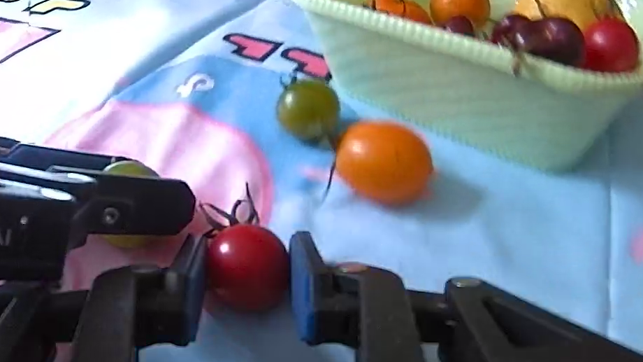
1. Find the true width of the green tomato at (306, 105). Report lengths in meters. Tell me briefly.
The span of the green tomato at (306, 105) from edge to edge is 0.026 m.
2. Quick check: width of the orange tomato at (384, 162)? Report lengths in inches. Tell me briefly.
To fit around the orange tomato at (384, 162), the fingers should spread 1.4 in.
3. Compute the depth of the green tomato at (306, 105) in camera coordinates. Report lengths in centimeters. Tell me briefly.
The green tomato at (306, 105) sits 21.4 cm from the camera.
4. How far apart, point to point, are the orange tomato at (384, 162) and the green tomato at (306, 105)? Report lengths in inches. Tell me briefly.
Between the orange tomato at (384, 162) and the green tomato at (306, 105), the distance is 1.9 in.
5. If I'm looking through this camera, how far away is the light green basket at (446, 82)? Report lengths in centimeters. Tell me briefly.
From the lens, the light green basket at (446, 82) is about 19.6 cm away.
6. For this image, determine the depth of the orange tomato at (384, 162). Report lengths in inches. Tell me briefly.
The orange tomato at (384, 162) appears at a camera distance of 7.0 in.
